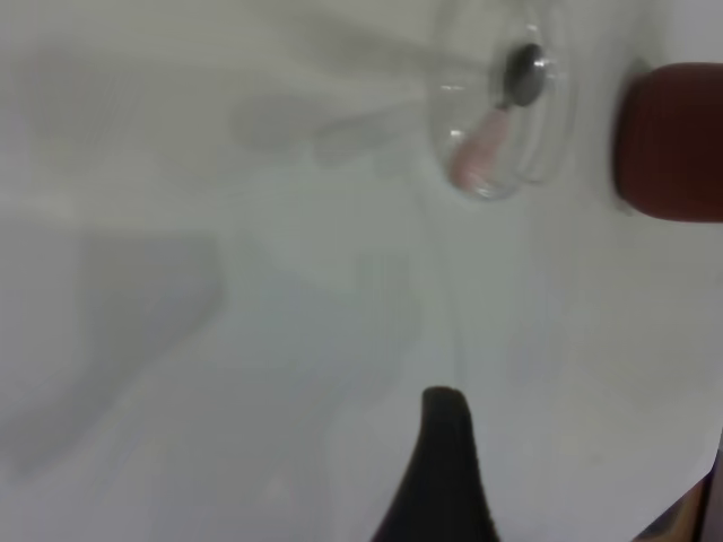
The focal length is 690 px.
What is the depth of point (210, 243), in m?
0.190
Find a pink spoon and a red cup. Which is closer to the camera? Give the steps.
Pink spoon: at (488, 141), depth ≈ 29.5 cm
Red cup: at (672, 141), depth ≈ 38.2 cm
Depths: 29.5 < 38.2
Answer: pink spoon
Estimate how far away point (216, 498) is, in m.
0.207
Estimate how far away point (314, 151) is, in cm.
21.6
